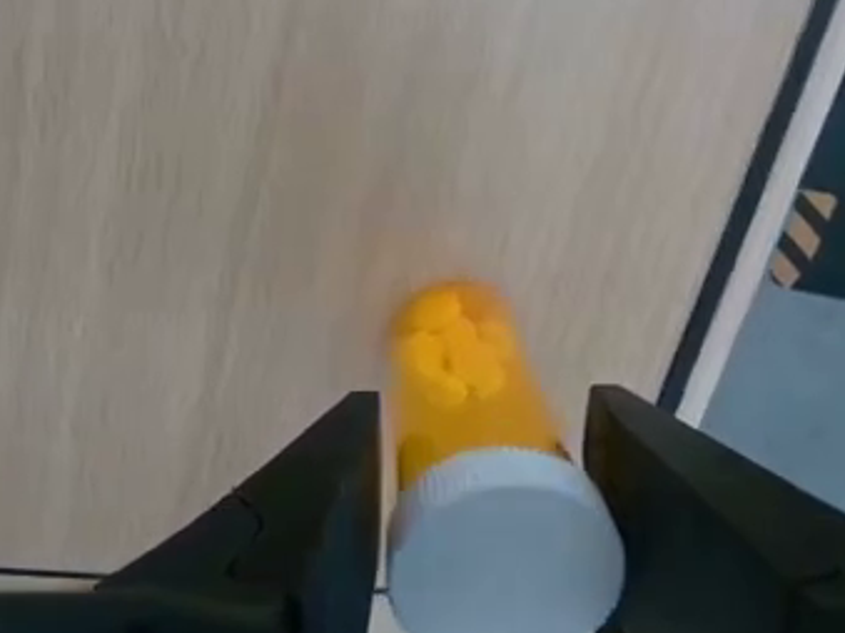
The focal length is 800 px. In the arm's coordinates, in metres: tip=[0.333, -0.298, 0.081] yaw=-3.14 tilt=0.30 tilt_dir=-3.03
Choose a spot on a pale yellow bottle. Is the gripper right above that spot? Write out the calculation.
Pale yellow bottle: pixel (504, 559)
Where the gripper would land: (481, 421)
Gap right in the picture ≈ -0.009 m (measured parallel to the ground, though from here the point appears right of the landing spot)
Gap up in the picture ≈ 0.001 m
Picture right, in the arm's axes = (cos(yaw), sin(yaw)) = (cos(-3.14), sin(-3.14)) = (-1.000, -0.002)
Picture up, in the arm's axes = (-sin(yaw), cos(yaw)) = (0.002, -1.000)
Move = gap right × picture right + gap up × picture up = -0.009 × (-1.000, -0.002) + 0.001 × (0.002, -1.000) = (0.009, -0.001) m
New position = tip + move = (0.333, -0.298) + (0.009, -0.001) = (0.342, -0.299) m
Distance to move = √(0.009² + (-0.001)²) = 0.009 m
Lined up (within 0.02 m)? 0.009 < 0.02, so yes
